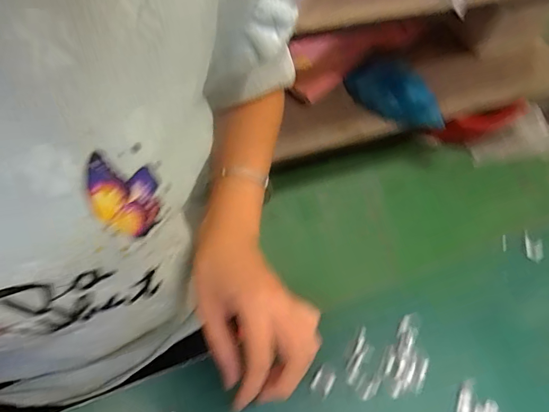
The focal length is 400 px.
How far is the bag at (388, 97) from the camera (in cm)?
119.4
